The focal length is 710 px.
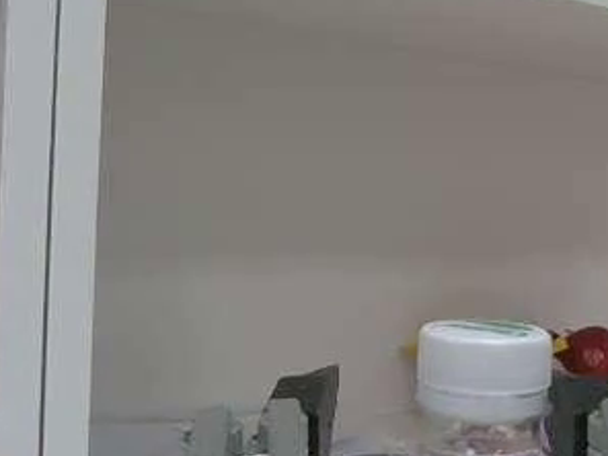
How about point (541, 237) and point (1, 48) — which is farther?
point (541, 237)

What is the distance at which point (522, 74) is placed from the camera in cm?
73.2

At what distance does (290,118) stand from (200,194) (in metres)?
0.102

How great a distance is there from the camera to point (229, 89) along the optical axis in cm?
59.4

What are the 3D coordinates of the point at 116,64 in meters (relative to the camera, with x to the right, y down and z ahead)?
(-0.139, -0.124, 0.552)

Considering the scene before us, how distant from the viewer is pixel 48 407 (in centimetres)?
32.6

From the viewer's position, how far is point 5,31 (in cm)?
31.3

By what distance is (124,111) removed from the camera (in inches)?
22.19

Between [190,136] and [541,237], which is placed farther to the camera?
[541,237]

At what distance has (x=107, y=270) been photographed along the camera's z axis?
0.577 metres

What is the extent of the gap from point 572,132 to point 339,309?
34.7cm

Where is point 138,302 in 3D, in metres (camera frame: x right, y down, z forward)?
(-0.127, 0.058, 0.591)

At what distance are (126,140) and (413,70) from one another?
27.4 centimetres

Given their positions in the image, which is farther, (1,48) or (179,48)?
(179,48)

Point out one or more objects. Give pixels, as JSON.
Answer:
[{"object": "small white-capped jar", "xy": [481, 372]}]

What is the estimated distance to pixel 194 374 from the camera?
24.42 inches

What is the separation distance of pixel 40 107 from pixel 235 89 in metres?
0.290

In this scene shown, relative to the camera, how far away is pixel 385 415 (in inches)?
27.25
